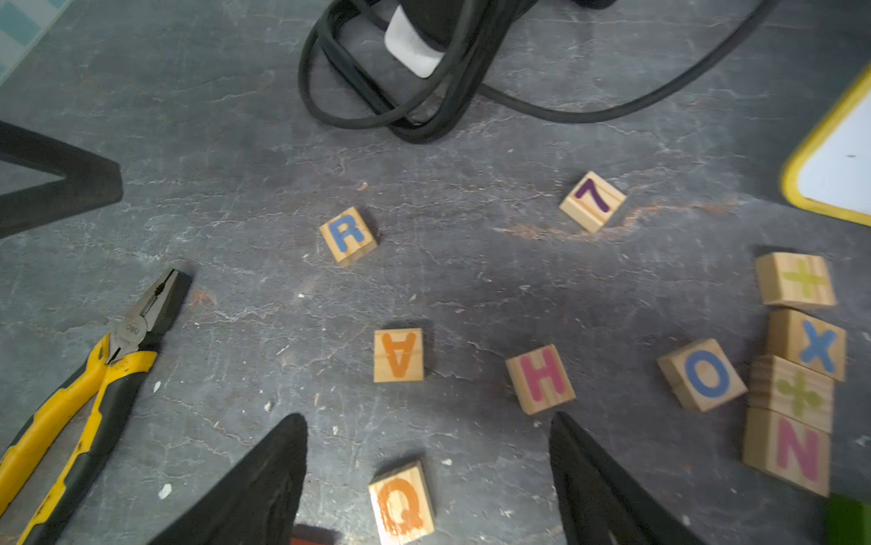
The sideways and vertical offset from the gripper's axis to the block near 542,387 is 0.067 m right and 0.053 m down.
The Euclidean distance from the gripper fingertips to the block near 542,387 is 0.109 m.
